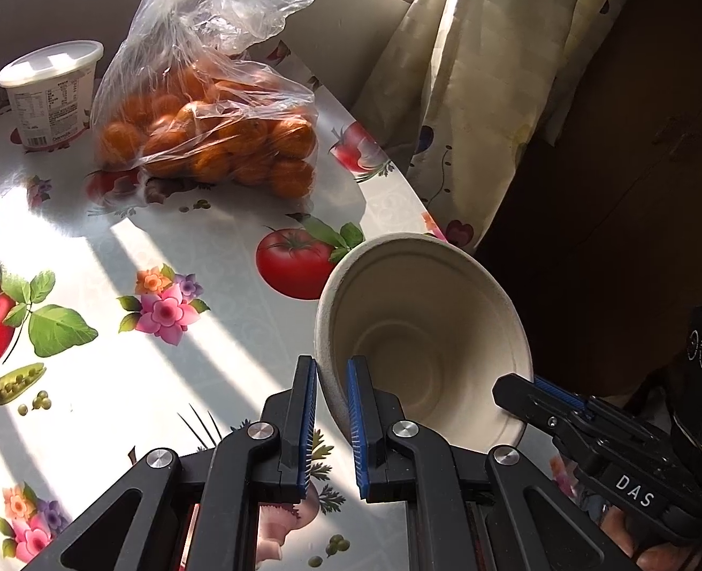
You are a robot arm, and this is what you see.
viewer distance to the spot at pixel column 150, row 207 (cm)	21.5
the spot at pixel column 462, row 38 range from camera (cm)	31.2
closer to camera (the spot at pixel column 475, row 411 vs the spot at pixel column 91, row 502)	spot at pixel column 91, row 502
farther-by the spot at pixel column 98, row 432 vs the spot at pixel column 244, row 450 (cm)	5.2
the spot at pixel column 98, row 432–the spot at pixel column 91, row 502 distance (cm)	4.1
the spot at pixel column 491, row 410 depth value (cm)	16.6
